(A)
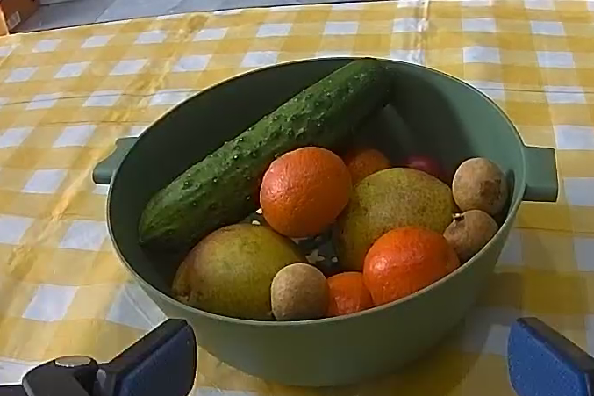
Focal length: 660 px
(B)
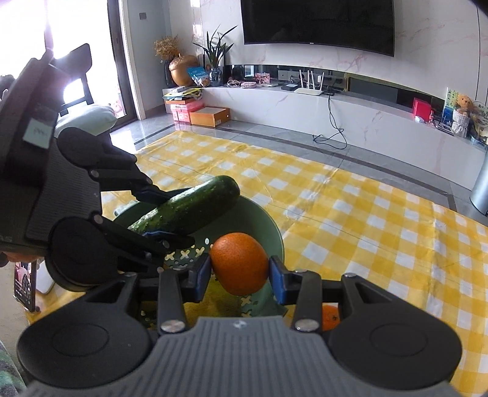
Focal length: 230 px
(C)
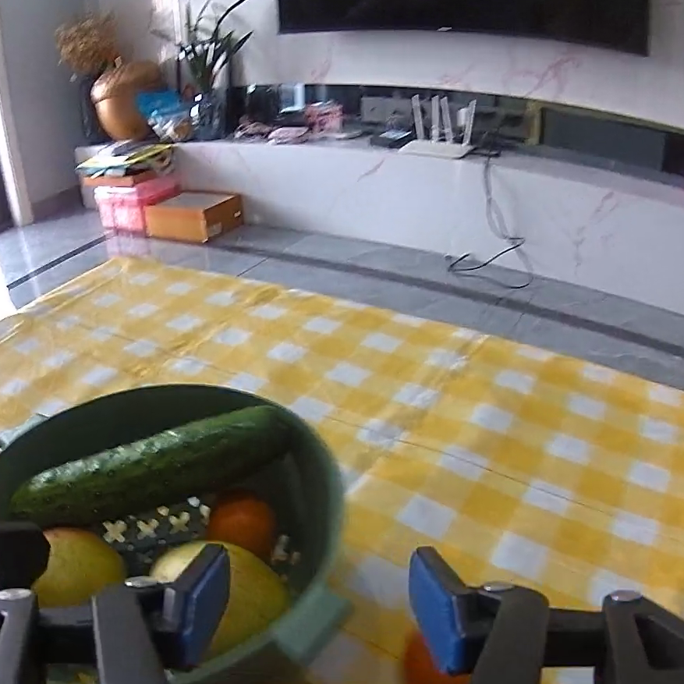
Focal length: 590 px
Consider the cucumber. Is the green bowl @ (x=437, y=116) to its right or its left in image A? right
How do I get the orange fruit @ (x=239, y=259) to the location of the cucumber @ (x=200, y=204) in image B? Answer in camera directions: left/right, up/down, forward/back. 1.2 inches left; 1.3 inches up; 2.1 inches forward
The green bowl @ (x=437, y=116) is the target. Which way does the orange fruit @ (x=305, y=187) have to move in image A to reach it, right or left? right
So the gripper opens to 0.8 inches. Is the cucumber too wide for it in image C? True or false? true
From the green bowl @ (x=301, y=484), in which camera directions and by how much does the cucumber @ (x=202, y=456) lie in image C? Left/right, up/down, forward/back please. 1.9 inches left; 0.7 inches up; 0.9 inches back
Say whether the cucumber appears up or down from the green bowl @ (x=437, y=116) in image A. down
